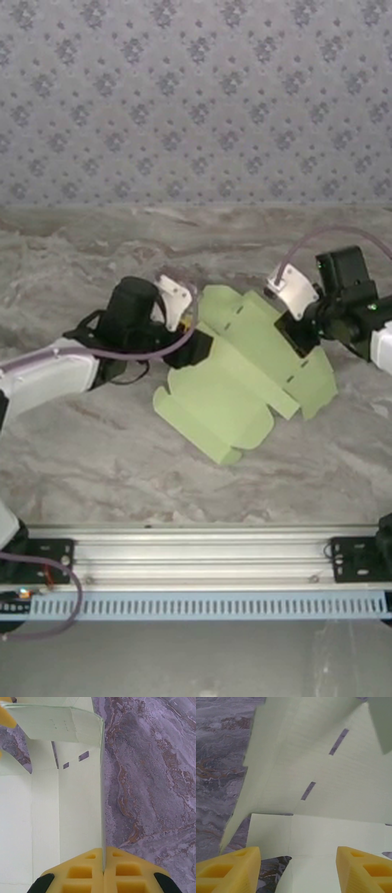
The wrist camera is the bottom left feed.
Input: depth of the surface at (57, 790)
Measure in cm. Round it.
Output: about 19 cm
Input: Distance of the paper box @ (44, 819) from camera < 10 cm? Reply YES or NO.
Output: NO
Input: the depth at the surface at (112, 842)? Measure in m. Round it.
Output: about 0.24 m
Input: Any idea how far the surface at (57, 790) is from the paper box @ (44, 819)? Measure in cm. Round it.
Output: about 4 cm
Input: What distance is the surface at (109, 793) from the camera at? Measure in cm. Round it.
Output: about 26 cm
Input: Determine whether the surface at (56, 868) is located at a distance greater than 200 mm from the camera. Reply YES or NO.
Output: NO
